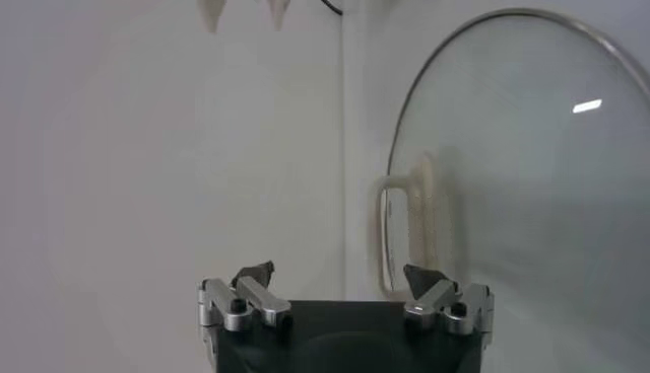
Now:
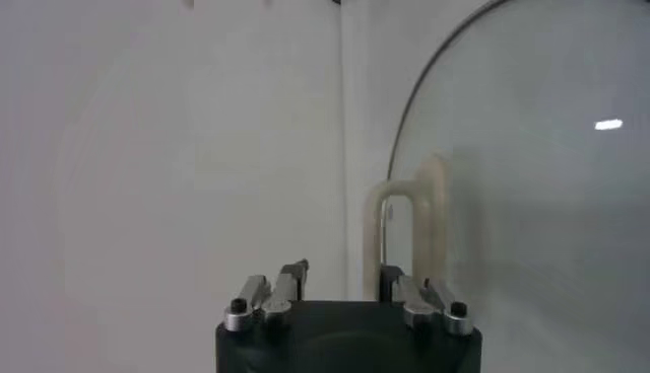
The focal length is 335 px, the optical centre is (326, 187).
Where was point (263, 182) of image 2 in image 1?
[270, 178]
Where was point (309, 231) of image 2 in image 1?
[311, 222]
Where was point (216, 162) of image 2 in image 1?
[227, 159]
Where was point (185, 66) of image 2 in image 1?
[199, 71]
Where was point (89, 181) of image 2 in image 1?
[114, 175]
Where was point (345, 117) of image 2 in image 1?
[345, 118]
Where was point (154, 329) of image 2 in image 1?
[171, 309]
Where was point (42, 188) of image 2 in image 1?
[72, 180]
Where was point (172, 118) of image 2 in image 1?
[187, 118]
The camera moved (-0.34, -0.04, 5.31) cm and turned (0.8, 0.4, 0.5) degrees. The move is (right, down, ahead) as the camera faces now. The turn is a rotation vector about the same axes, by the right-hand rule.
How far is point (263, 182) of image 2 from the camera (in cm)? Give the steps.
Match in image 1: (270, 178)
Lens distortion: small
Without the rotation = (270, 178) rotated by (-0.8, -0.4, -0.5) degrees = (268, 183)
Parallax in x = 268 − 263 = 5 px, too small to triangulate
Depth by eye ≈ 53.2 cm
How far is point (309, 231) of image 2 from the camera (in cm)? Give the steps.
Match in image 1: (311, 222)
Lens distortion: small
Without the rotation = (311, 222) rotated by (-0.8, -0.4, -0.5) degrees = (309, 227)
Parallax in y = 227 − 231 = -4 px, too small to triangulate
Depth by eye ≈ 54.2 cm
